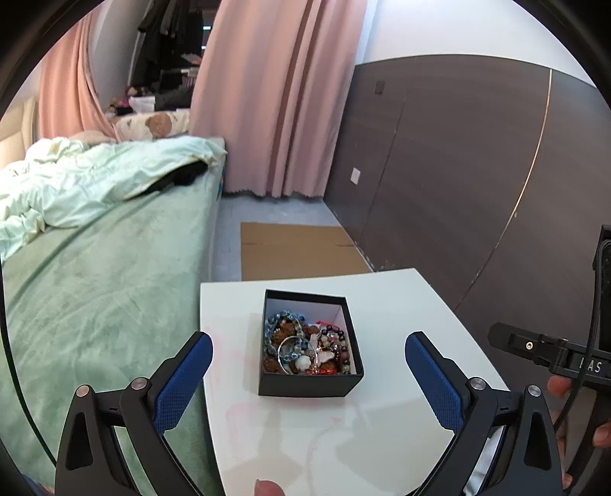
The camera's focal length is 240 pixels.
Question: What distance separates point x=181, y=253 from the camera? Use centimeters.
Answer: 39.4 cm

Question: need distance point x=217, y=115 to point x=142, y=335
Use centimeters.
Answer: 152.9 cm

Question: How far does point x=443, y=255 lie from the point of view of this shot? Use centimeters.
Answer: 78.6 cm

